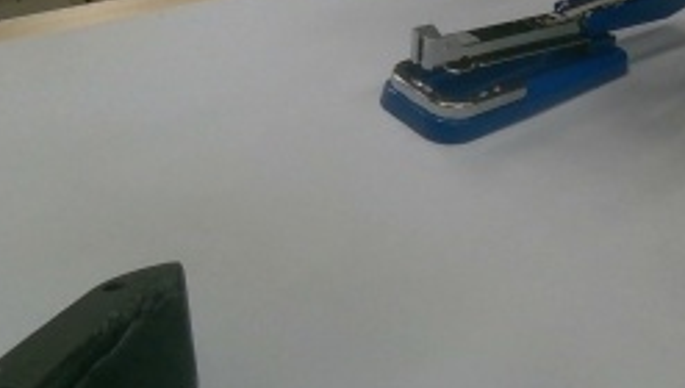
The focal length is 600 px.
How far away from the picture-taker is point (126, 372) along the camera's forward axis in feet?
0.24

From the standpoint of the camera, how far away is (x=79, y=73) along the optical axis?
1.085 feet

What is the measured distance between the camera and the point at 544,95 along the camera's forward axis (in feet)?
0.93

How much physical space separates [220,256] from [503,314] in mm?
99

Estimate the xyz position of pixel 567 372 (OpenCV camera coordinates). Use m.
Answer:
(0.066, 0.053, 0.168)

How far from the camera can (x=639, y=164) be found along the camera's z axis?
0.822ft

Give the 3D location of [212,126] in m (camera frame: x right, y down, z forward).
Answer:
(-0.058, -0.030, 0.286)

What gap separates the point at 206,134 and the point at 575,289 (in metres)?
0.17

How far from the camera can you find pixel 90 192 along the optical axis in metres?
0.25

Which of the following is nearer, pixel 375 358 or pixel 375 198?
pixel 375 358

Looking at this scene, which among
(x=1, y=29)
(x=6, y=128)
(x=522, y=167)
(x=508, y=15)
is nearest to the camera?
(x=522, y=167)

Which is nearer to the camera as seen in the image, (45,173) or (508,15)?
(45,173)

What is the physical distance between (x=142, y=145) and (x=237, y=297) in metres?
0.11

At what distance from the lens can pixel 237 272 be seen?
20.8 centimetres

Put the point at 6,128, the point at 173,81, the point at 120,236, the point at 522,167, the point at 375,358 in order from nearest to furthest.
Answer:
the point at 375,358, the point at 120,236, the point at 522,167, the point at 6,128, the point at 173,81

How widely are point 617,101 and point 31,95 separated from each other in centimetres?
28.7

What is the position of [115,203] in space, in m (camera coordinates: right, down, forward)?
(-0.086, 0.004, 0.242)

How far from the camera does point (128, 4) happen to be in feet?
1.57

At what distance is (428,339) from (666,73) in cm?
23.2

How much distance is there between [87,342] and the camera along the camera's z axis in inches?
2.76

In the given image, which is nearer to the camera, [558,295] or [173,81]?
[558,295]

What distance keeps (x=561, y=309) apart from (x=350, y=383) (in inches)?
2.88

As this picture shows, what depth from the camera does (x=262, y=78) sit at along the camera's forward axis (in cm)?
32.2
